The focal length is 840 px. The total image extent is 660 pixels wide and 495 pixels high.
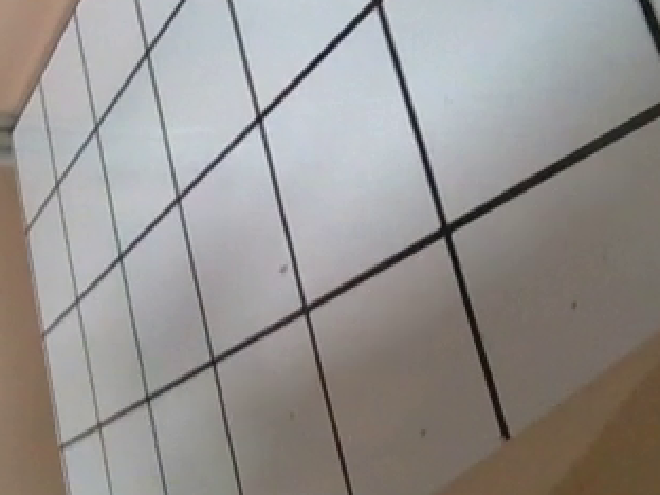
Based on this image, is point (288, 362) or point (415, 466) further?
point (288, 362)

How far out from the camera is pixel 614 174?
0.258 meters

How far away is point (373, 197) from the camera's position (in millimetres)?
350

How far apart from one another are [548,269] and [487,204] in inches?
1.37

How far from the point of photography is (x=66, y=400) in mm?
678

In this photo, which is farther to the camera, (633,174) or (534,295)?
(534,295)

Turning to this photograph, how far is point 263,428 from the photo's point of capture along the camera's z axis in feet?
1.403

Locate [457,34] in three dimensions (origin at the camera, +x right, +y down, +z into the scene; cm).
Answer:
(4.6, -7.6, 30.8)

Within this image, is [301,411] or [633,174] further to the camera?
[301,411]

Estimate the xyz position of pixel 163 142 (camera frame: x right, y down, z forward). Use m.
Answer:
(-0.102, -0.064, 0.507)

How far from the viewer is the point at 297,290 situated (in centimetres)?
39.7

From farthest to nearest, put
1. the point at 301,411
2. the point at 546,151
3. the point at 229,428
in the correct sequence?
1. the point at 229,428
2. the point at 301,411
3. the point at 546,151

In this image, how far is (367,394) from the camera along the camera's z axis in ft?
1.171

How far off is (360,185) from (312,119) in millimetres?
46

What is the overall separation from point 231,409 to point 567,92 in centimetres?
26.2

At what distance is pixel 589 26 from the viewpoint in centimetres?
26.4

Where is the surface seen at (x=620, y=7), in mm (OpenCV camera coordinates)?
(85, -70, 255)

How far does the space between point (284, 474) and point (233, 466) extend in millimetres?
52

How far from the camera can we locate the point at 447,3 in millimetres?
312

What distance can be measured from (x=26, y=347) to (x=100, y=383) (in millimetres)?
194

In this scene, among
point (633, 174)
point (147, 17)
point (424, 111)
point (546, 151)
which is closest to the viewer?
point (633, 174)

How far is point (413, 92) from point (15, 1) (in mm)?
456

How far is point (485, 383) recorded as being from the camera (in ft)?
0.994
